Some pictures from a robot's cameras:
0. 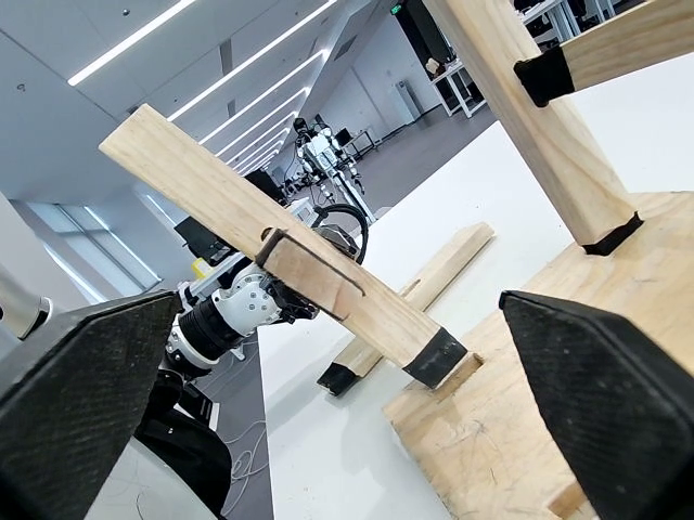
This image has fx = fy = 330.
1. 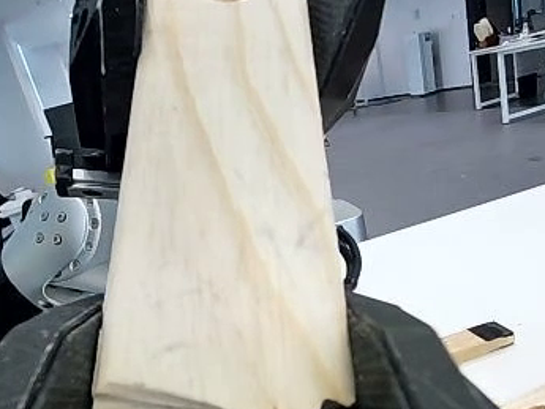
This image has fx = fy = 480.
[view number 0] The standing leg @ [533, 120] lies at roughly 0.194 m from the camera.
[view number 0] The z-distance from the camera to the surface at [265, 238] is 0.184 m.
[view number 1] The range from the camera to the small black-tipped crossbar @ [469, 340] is 0.388 m.
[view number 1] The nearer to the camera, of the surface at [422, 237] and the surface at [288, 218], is the surface at [288, 218].
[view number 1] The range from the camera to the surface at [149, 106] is 0.088 m.
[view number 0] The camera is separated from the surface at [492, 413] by 0.168 m.
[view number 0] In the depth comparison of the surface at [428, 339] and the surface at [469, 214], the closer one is the surface at [428, 339].
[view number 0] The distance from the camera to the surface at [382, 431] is 0.243 m.
